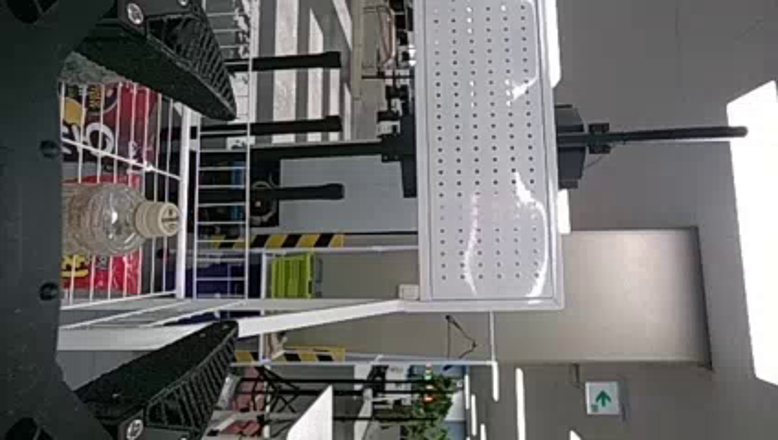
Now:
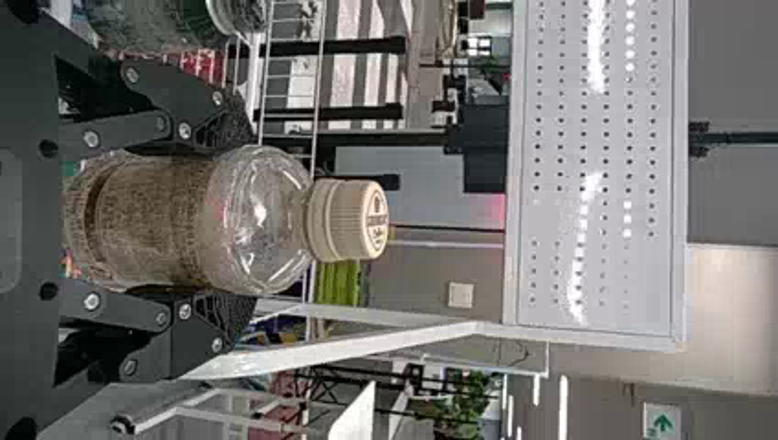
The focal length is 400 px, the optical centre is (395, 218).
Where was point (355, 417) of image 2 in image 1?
[313, 421]
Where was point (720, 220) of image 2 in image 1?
[637, 209]
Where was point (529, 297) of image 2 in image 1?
[440, 276]
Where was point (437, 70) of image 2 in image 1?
[380, 81]
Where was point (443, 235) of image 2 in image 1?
[390, 240]
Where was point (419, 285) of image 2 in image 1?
[370, 289]
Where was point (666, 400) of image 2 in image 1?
[604, 377]
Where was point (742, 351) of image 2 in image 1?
[659, 322]
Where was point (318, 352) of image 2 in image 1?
[254, 326]
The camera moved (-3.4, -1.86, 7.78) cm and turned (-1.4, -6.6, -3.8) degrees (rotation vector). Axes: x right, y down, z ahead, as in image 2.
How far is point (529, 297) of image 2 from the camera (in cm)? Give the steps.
Same point in image 1: (440, 276)
Lens distortion: small
Without the rotation = (440, 276) rotated by (1.4, 6.6, 3.8) degrees = (483, 272)
Shift in x = 483 - 529 = -46 px
Pixels from centre = 483 - 395 = 88 px
Depth = (focal length * move right - pixels from centre * move ahead) / shift = (400 * (-3.4) - 88 * 7.78) / (-46) = (-1360 - 684.64) / (-46) = -2044.64 / (-46) = 44.4 cm
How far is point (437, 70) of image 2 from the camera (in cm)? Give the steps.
Same point in image 1: (380, 81)
Lens distortion: small
Without the rotation = (380, 81) rotated by (1.4, 6.6, 3.8) degrees = (436, 70)
Shift in x = 436 - 437 = -1 px, too small to triangulate
Estimated depth ≈ 684.1 cm
